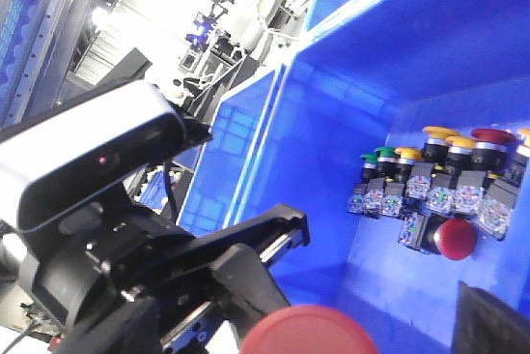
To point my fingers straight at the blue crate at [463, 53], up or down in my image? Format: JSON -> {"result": "up"}
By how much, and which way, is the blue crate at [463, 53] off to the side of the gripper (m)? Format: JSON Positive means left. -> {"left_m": -0.145}
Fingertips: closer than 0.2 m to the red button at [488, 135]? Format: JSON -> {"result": false}
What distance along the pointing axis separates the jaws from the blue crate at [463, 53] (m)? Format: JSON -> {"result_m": 0.352}
